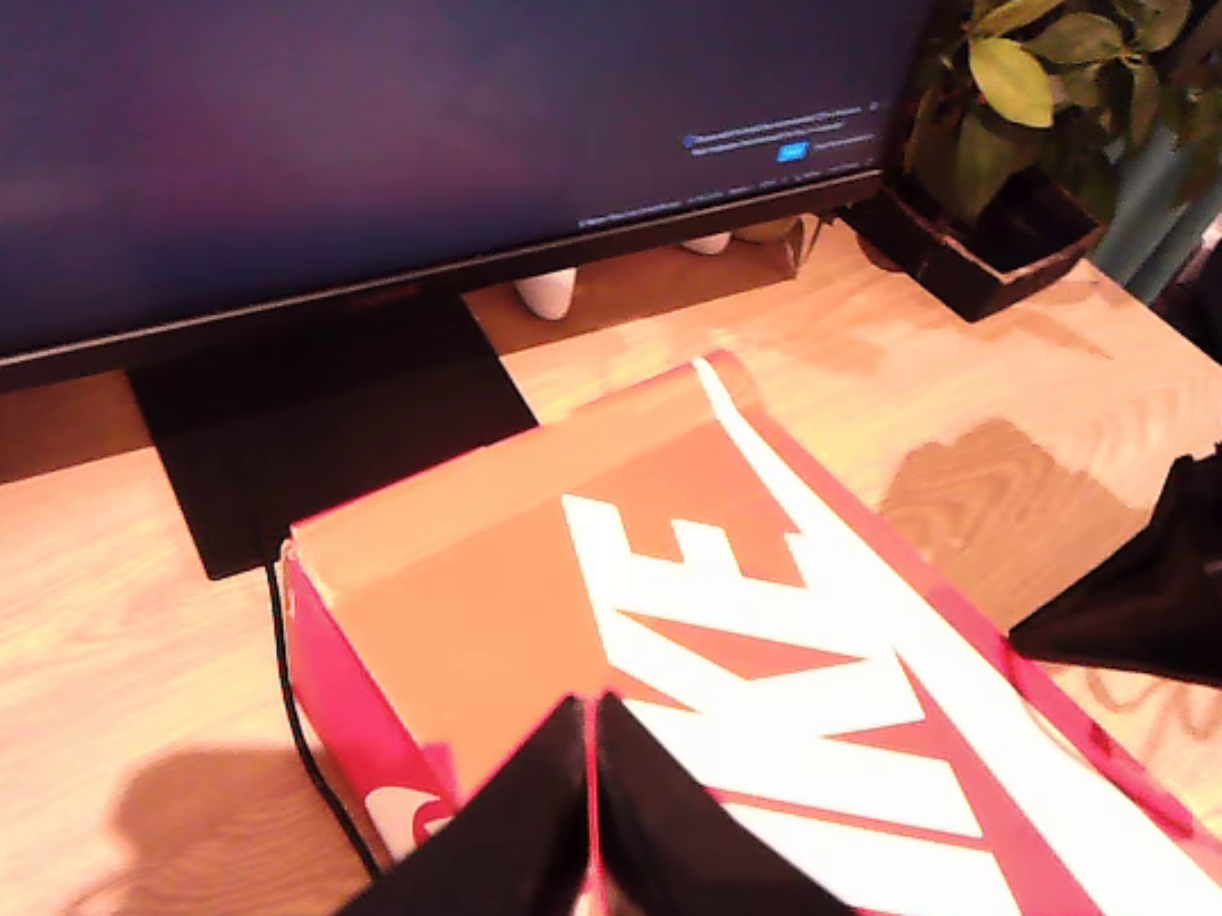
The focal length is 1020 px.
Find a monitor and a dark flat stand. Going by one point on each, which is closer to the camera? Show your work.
Monitor: at (334, 105), depth ≈ 35.2 cm
Dark flat stand: at (314, 409), depth ≈ 52.8 cm
Depths: 35.2 < 52.8
Answer: monitor
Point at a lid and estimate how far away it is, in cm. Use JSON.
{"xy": [815, 624], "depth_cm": 37.5}
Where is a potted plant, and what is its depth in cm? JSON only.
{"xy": [1048, 78], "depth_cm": 53.4}
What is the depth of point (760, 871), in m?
0.09
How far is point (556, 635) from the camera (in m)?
0.35
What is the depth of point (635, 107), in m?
0.42
